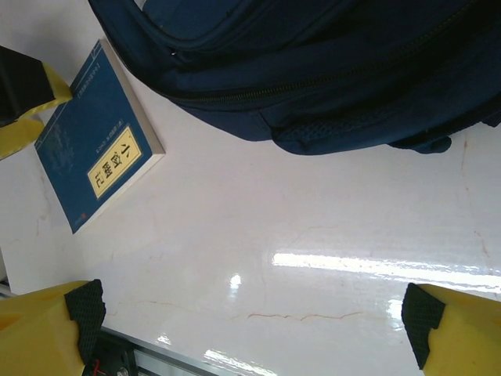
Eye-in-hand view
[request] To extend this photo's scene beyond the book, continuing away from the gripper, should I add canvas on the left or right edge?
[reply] left
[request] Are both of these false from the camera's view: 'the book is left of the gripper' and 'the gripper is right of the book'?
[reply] no
